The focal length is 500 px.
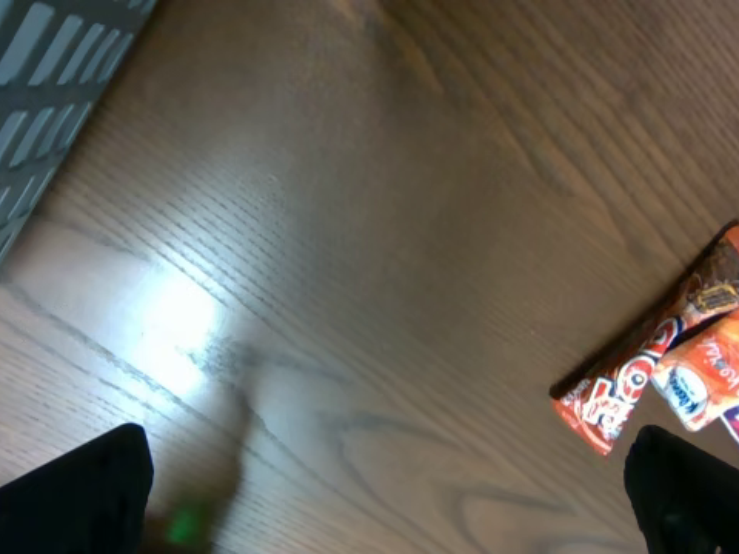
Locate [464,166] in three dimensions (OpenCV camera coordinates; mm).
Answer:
(58, -68, 306)

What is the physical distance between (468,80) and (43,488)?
0.931 ft

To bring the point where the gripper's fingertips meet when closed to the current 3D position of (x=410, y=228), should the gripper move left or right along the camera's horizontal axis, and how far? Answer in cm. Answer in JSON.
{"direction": "right", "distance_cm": 2.3}

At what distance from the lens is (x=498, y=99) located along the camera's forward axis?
296 millimetres

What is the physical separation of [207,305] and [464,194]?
0.576ft

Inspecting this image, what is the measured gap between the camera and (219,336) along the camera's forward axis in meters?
0.324

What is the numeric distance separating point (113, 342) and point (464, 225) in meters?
0.234

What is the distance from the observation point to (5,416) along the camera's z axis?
32.8 cm

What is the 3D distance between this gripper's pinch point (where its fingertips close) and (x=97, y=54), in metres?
0.191

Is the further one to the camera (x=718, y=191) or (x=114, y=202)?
(x=718, y=191)

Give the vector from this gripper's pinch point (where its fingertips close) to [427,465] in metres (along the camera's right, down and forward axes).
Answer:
(0.041, 0.106, 0.273)

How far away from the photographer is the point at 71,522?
3.01 inches

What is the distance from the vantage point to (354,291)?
0.324m

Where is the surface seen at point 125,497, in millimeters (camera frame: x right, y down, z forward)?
(-43, 39, 90)

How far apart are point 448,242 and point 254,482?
0.219 metres

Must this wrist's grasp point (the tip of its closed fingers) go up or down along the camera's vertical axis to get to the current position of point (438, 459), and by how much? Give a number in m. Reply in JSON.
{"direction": "down", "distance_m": 0.101}

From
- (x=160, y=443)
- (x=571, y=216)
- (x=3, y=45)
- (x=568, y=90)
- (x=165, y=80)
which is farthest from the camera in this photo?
(x=160, y=443)

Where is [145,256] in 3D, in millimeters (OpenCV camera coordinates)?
(-135, -13, 305)

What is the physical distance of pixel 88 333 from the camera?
316mm

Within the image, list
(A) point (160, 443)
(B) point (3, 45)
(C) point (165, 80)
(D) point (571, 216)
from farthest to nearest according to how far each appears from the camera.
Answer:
(A) point (160, 443), (D) point (571, 216), (C) point (165, 80), (B) point (3, 45)

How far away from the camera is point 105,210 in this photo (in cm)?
29.5

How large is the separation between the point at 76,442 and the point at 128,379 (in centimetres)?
6.0

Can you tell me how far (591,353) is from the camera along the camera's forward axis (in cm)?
35.3

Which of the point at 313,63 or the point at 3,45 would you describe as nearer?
the point at 3,45

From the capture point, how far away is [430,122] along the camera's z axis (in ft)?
0.972

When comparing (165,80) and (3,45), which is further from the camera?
(165,80)

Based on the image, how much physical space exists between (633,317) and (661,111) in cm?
14.0
